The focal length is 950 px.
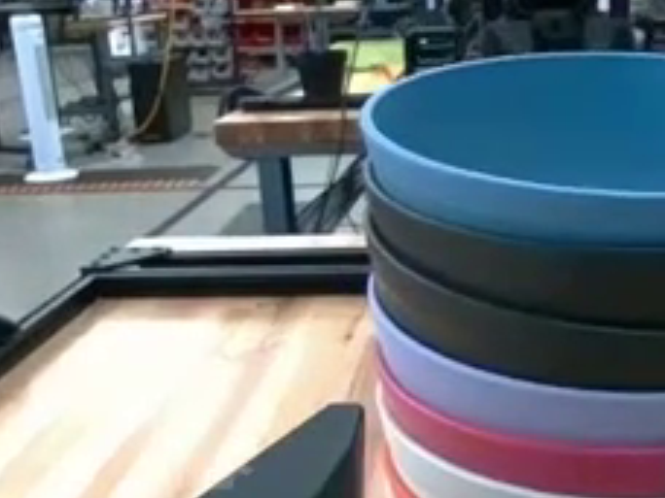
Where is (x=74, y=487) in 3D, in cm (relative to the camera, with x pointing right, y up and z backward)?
(-13.5, -12.7, -51.6)

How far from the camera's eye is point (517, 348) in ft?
0.733

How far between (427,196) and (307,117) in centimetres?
153.7

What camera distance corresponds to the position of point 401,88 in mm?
293

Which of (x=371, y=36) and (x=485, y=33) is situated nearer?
(x=485, y=33)

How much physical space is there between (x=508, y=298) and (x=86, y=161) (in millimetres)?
5351

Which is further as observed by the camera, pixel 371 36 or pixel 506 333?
pixel 371 36

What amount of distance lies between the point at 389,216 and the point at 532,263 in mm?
48

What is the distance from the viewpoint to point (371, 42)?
2257mm

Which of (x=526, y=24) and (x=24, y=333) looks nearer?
(x=526, y=24)

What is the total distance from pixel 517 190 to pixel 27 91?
5031 mm

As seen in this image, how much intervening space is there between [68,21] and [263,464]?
5.599 m

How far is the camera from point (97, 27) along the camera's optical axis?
5.368m

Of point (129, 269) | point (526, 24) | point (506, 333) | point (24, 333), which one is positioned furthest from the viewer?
point (129, 269)

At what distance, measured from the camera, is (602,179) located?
32.9cm

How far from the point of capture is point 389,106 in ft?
0.941

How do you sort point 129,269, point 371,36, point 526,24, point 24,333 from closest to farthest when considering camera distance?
point 526,24
point 24,333
point 129,269
point 371,36

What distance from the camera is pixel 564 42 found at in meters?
0.575

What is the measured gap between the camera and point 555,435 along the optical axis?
225mm

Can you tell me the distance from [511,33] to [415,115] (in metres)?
0.307

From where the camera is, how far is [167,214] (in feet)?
14.002

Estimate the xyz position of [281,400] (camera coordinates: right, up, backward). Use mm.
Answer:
(-30, -95, -598)

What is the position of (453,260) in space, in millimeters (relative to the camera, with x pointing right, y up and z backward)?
(30, -3, -228)
